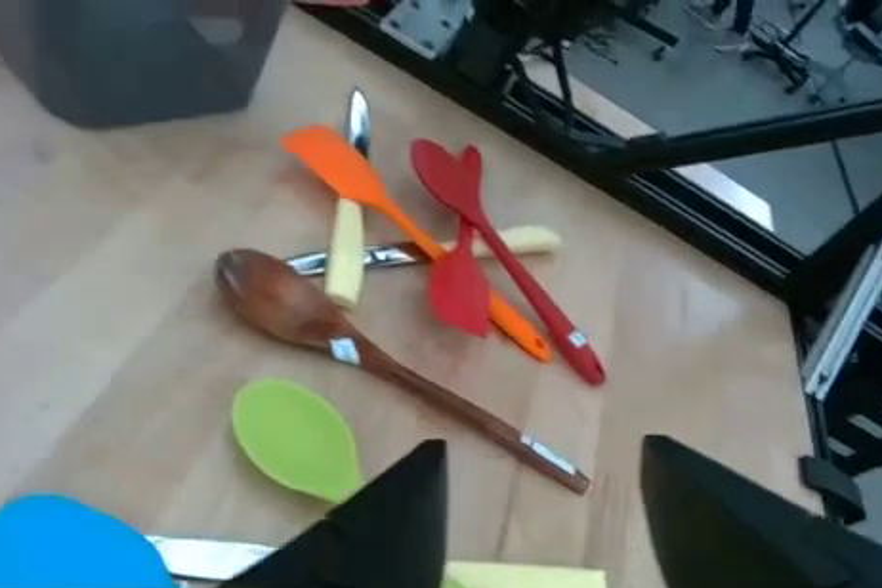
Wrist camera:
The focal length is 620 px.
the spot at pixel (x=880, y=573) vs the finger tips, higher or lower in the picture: lower
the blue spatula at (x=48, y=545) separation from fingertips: 8in
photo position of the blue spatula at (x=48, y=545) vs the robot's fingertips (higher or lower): lower
